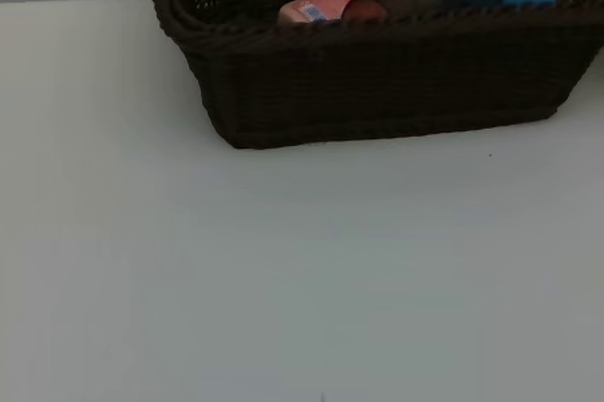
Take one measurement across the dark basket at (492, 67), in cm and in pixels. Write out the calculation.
True size ~ 24.6 cm
Edge pixels: (189, 64), (588, 64)
Size in pixels = 588 - 189 = 399 px
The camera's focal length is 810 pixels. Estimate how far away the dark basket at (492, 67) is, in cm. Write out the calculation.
Distance = focal length * true size / size in pixels = 810 * 24.6 / 399 = 49.9 cm
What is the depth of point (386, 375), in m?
0.429
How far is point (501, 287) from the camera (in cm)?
46.6
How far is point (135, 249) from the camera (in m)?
0.478
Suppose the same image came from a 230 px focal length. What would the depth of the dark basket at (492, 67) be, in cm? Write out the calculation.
Distance = focal length * true size / size in pixels = 230 * 24.6 / 399 = 14.2 cm
